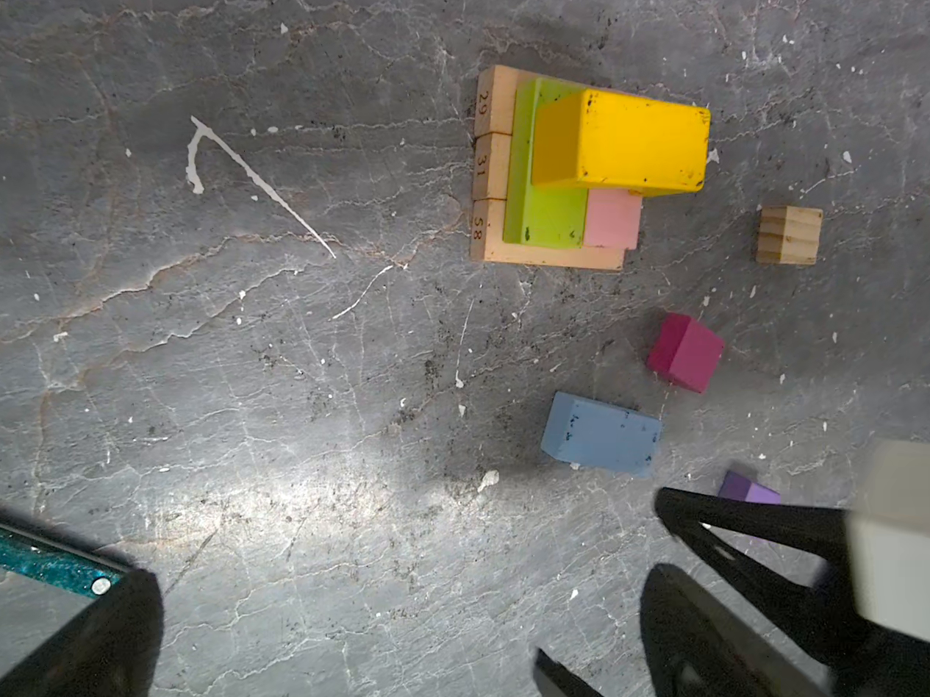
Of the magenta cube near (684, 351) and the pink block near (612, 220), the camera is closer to the pink block.
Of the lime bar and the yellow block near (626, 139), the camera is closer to the yellow block.
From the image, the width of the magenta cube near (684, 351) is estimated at 0.03 m.
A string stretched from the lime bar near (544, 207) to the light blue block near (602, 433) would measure 0.11 m.
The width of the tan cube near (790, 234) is 0.03 m.
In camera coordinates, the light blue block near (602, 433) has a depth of 0.25 m.
